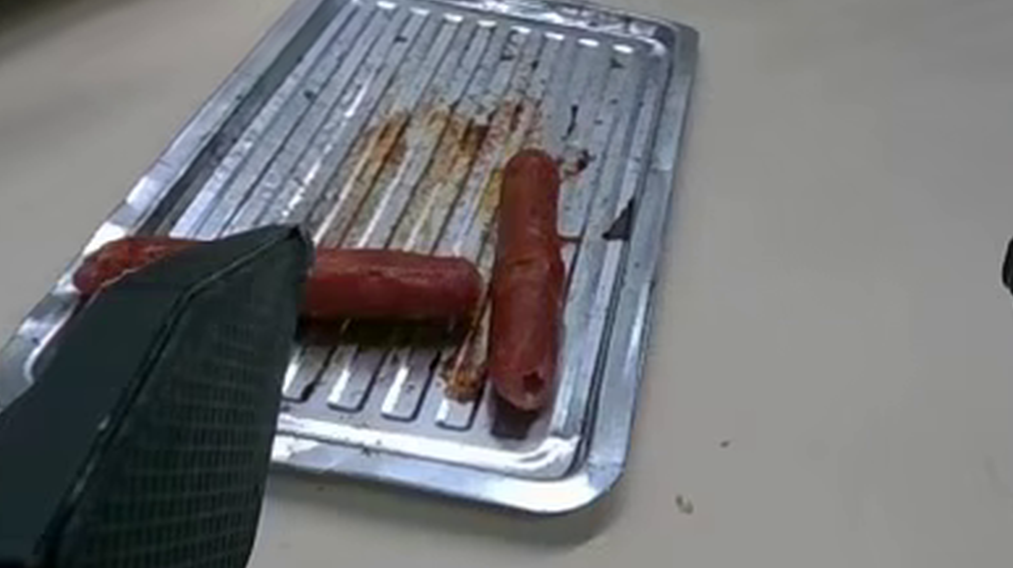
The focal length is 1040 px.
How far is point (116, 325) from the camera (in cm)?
7.3
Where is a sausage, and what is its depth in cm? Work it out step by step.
Location: (527, 278)
Edge pixels: (492, 279), (563, 283)
Apparent size = √((563 − 492)² + (283 − 279)²) = 71 px
Physical size ≈ 1.7 cm
Depth = focal length × physical size ÷ apparent size = 1040 × 1.7 ÷ 71 = 24.9 cm
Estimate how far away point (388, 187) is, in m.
0.297
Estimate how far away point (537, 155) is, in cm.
29.7
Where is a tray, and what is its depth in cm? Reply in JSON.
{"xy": [370, 121], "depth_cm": 32.2}
